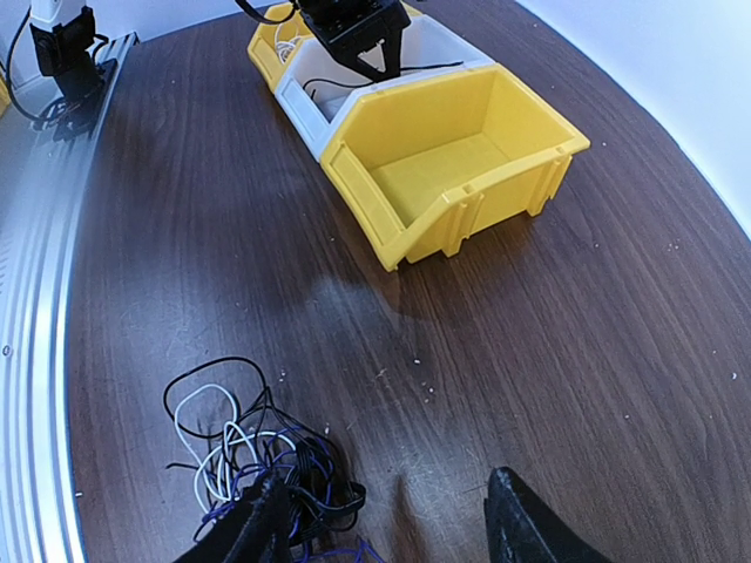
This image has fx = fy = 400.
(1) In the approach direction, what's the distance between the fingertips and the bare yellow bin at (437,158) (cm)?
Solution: 30.6 centimeters.
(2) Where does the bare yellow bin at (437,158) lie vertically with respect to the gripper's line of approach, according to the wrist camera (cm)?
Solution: Up 4.6 centimeters.
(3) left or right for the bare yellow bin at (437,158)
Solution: Right.
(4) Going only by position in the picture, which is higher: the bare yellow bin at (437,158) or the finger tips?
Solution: The bare yellow bin at (437,158).
